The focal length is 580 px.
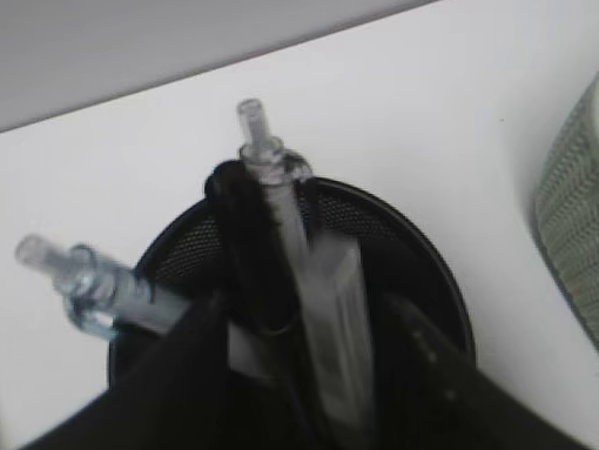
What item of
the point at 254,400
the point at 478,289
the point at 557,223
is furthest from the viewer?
the point at 478,289

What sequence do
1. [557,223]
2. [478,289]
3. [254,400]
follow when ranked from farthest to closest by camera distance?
1. [478,289]
2. [557,223]
3. [254,400]

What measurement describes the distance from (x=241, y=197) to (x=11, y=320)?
0.497 ft

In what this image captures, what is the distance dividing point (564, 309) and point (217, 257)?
15.2cm

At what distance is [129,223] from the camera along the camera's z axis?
0.245m

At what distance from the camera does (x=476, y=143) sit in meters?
0.255

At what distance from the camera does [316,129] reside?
25.8cm

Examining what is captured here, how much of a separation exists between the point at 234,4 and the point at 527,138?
0.459 ft

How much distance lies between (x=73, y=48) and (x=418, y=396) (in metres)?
0.200

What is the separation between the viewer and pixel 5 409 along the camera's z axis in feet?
0.734

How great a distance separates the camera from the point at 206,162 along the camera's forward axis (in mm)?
253

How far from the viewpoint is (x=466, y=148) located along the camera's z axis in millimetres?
254

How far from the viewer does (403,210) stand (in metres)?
0.246

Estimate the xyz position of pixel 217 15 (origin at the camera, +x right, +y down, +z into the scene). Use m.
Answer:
(-0.035, -0.088, 0.238)

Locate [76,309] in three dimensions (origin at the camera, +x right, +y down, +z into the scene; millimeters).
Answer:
(-41, 15, 107)

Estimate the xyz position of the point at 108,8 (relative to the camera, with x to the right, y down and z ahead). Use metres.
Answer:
(-0.072, -0.082, 0.213)

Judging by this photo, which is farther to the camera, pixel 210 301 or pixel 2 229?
pixel 2 229

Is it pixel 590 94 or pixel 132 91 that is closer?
pixel 590 94

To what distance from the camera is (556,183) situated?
0.648 ft

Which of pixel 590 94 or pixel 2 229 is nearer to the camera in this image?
pixel 590 94

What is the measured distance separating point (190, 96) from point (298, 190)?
0.139 meters

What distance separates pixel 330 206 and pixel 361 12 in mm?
156

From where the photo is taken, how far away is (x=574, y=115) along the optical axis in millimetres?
179
